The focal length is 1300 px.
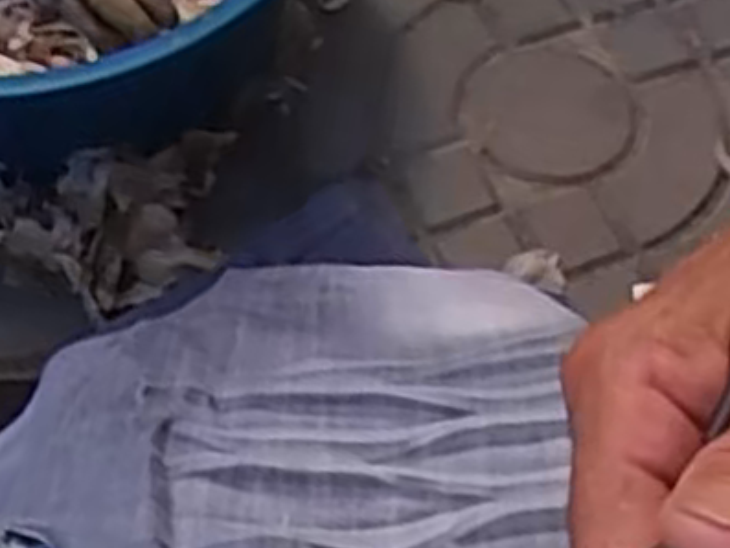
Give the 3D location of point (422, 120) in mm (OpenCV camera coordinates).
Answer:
(32, -86, 728)

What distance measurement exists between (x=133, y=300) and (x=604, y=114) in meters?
0.275

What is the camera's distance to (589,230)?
0.691 meters

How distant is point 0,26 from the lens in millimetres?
655

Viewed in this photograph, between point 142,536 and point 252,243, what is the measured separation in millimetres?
380

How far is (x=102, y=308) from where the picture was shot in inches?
25.91

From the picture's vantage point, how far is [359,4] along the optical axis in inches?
30.02

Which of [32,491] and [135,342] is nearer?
[32,491]

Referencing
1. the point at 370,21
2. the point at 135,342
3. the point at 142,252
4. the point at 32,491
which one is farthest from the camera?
the point at 370,21

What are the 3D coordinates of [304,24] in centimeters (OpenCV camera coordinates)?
(-3.5, -14.5, 75.3)

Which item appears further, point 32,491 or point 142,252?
point 142,252

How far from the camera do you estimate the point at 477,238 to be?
2.282ft

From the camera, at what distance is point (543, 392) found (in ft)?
1.232

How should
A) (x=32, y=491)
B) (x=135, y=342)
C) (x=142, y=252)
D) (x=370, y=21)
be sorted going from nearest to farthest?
1. (x=32, y=491)
2. (x=135, y=342)
3. (x=142, y=252)
4. (x=370, y=21)

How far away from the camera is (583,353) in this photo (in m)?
0.255

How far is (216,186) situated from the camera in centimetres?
69.9

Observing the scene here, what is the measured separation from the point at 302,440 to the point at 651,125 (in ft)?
1.365

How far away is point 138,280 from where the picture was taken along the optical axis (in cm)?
67.2

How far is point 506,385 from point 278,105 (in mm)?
379

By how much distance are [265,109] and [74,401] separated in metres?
0.385

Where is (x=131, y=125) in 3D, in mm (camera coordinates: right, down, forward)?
(-126, -80, 694)

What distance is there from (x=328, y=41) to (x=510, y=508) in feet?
1.511
